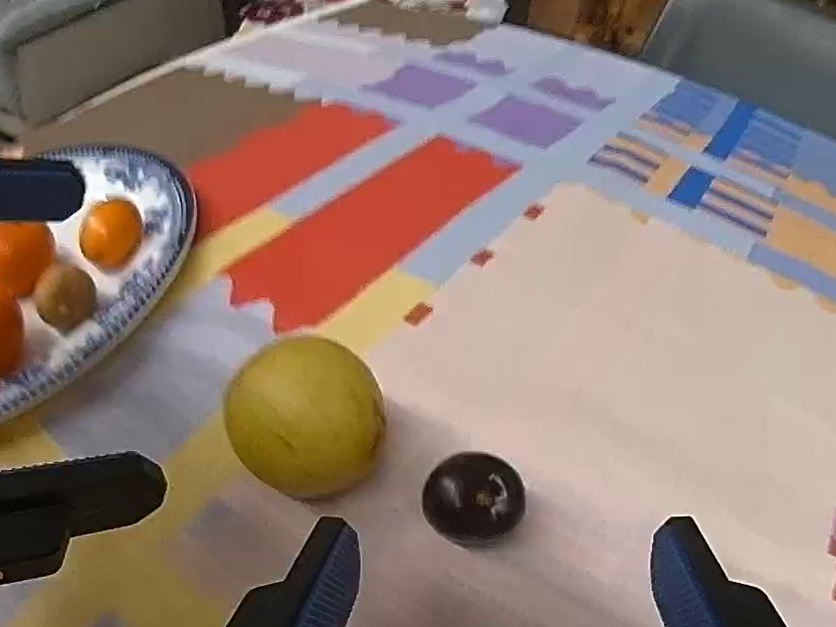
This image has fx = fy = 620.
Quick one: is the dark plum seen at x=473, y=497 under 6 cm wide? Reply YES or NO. YES
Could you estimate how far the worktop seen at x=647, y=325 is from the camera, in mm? 265 mm
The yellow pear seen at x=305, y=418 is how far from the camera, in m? 0.162 m
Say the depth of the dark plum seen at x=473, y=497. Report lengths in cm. 17.0 cm
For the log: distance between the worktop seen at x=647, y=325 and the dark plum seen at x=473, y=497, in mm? 130 mm
